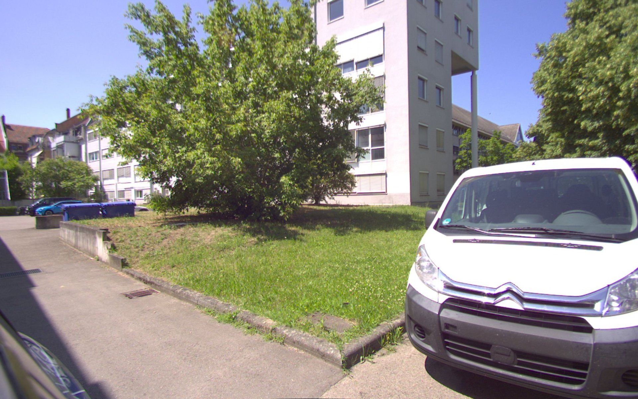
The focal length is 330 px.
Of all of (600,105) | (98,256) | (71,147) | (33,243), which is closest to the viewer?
(98,256)

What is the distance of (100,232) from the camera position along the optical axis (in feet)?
33.0

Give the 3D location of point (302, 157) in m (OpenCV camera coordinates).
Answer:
(-0.36, -1.22, 10.28)

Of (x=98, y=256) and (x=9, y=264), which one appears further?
(x=9, y=264)

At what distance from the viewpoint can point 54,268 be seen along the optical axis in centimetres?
893

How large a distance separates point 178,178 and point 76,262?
12.3ft

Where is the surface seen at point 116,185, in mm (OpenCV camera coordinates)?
(-27784, -1746, 46665)

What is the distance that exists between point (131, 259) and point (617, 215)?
8858mm

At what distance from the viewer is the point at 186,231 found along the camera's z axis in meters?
9.74

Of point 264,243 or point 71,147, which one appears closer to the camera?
point 264,243

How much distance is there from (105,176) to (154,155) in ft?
149

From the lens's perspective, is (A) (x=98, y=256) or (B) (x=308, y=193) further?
(B) (x=308, y=193)

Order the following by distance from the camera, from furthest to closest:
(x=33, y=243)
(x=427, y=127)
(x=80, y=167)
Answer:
1. (x=80, y=167)
2. (x=427, y=127)
3. (x=33, y=243)

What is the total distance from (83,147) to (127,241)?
56.2 metres

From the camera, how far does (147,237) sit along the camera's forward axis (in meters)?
9.20

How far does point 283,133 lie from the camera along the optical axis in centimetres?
876

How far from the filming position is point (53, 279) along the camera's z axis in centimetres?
767

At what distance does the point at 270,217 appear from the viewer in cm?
1006

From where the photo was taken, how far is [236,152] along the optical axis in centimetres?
920

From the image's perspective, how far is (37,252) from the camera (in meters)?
11.5

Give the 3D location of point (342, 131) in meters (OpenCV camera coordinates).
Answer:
(0.89, -2.07, 10.52)

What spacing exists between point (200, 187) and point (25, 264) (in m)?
5.56

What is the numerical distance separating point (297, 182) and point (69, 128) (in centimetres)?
7126
